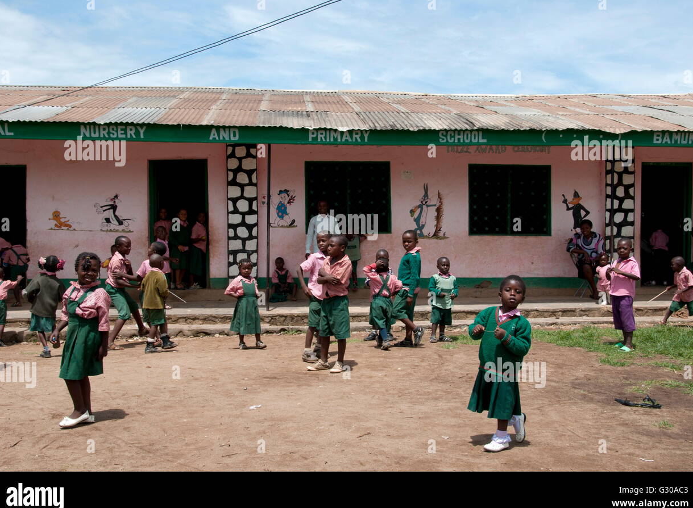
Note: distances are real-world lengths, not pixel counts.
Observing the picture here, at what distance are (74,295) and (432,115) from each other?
300 inches

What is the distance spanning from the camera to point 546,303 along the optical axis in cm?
1055

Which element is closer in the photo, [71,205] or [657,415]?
[657,415]

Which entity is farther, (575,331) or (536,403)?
(575,331)

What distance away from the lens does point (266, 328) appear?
30.9 feet

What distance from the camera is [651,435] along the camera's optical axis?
458 cm

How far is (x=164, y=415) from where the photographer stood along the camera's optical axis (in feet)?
17.1

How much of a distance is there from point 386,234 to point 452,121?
7.50 feet

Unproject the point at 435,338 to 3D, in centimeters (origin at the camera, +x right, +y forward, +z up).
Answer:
(122, 874, -116)

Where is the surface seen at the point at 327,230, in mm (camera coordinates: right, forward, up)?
(-313, 10695, 394)

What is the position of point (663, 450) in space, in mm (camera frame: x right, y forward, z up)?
(2091, 4224, -1298)

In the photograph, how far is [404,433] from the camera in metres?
4.62

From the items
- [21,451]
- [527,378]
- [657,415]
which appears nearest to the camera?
[21,451]

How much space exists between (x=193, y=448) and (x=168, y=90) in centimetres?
1125

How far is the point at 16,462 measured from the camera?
161 inches

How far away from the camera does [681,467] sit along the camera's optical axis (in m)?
3.91

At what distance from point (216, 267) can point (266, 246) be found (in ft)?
3.88

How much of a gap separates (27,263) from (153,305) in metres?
4.09

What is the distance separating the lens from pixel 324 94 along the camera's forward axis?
1455 centimetres

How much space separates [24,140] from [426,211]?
23.0 feet

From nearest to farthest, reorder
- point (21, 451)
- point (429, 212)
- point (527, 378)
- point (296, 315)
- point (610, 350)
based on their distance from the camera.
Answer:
point (21, 451) → point (527, 378) → point (610, 350) → point (296, 315) → point (429, 212)
